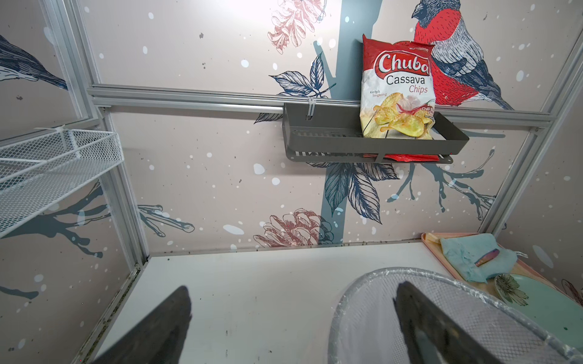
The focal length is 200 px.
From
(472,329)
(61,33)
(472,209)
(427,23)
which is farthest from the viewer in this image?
(472,209)

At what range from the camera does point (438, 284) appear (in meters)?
0.253

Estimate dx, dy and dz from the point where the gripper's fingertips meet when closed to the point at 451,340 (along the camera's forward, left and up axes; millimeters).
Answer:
(-34, -48, 5)

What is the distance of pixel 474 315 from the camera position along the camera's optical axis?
238 mm

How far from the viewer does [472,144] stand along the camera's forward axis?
2.112ft

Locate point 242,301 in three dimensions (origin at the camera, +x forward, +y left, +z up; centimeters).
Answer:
(49.0, 11.5, -27.9)

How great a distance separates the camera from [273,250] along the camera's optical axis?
0.680m

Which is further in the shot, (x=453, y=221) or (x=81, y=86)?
(x=453, y=221)

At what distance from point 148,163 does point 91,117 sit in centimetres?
13.9

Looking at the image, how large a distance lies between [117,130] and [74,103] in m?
0.084

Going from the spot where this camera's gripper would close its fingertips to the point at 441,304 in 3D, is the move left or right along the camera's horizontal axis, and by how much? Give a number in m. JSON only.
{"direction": "right", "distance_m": 0.189}

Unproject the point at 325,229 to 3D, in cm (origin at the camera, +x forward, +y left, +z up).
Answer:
(69.6, -12.2, -16.3)

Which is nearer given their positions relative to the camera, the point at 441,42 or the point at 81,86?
the point at 81,86

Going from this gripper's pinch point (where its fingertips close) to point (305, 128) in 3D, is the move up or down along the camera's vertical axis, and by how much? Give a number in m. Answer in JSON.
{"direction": "up", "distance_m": 0.162}

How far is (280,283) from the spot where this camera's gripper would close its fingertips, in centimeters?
49.4

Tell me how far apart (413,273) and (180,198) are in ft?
1.848

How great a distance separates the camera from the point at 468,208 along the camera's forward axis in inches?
29.32

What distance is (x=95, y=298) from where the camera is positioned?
0.468 meters

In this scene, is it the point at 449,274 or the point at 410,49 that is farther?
the point at 449,274

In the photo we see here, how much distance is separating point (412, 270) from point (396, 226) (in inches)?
20.81

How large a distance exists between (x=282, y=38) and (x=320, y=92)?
0.472 ft

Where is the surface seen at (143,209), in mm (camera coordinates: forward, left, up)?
(569, 408, -83)

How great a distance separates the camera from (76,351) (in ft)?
1.362

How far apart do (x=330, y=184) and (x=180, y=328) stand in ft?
1.882

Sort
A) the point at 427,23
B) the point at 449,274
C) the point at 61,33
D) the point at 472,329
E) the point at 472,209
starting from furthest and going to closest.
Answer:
the point at 472,209 > the point at 449,274 > the point at 427,23 > the point at 61,33 > the point at 472,329

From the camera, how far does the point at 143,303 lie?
0.470m

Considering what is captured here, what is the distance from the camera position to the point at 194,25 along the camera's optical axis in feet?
1.402
